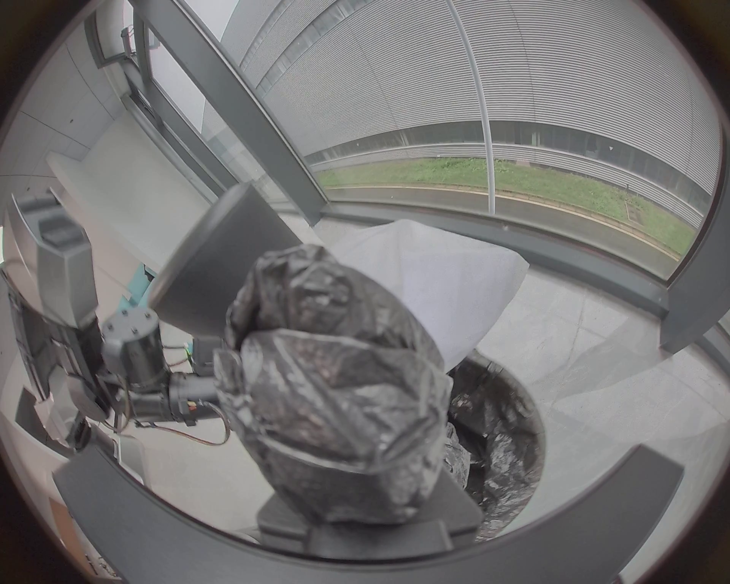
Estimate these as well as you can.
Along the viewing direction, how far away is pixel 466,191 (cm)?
49.4
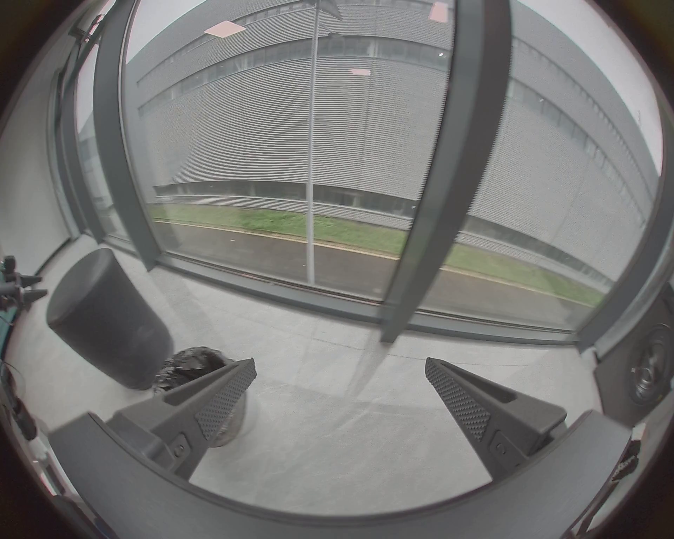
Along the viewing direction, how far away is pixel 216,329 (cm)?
67.2
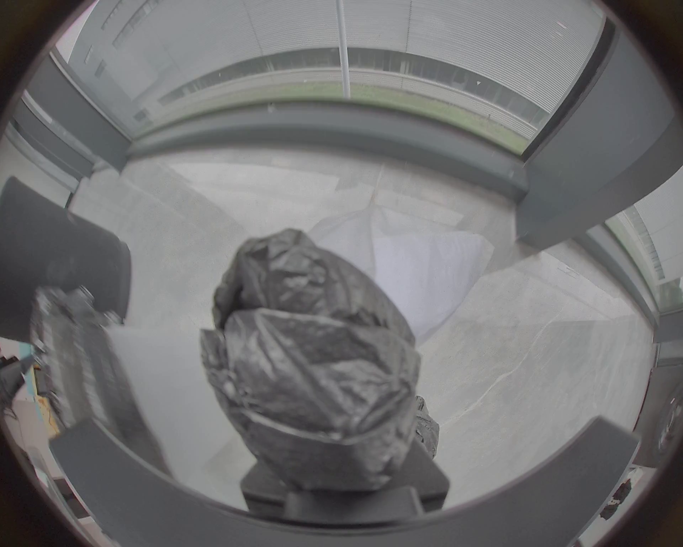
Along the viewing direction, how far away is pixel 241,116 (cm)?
30.8
